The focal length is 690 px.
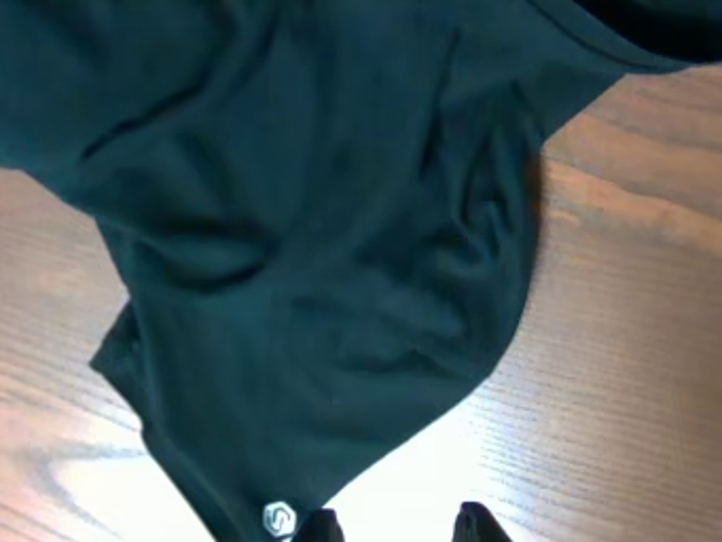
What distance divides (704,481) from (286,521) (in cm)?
22.3

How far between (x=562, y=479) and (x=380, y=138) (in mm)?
198

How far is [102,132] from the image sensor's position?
36.0 cm

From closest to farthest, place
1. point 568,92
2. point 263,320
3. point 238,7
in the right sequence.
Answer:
point 568,92 < point 238,7 < point 263,320

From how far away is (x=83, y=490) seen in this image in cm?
41.3

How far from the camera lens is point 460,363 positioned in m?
0.33

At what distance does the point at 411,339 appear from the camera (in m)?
0.34

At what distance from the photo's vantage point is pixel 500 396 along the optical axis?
35.0 centimetres

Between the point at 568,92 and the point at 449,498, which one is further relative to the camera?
the point at 449,498

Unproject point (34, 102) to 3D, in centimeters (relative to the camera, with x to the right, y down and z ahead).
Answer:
(-16.7, -8.6, 36.4)

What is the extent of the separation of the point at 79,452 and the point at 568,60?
0.34 m

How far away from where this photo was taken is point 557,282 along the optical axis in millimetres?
333

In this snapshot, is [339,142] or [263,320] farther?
[263,320]

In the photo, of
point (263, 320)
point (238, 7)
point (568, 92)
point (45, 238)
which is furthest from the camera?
point (45, 238)

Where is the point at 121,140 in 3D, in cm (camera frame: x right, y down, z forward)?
(-12.0, -6.5, 35.6)

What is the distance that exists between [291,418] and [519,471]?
12.5 cm

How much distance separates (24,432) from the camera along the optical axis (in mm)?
413

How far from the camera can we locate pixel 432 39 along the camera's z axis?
0.32 m

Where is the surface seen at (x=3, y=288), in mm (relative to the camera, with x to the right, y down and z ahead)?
(-202, 11, 397)

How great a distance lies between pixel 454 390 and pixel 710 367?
0.413ft

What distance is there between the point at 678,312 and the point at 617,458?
82 mm

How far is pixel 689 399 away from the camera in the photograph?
1.085ft
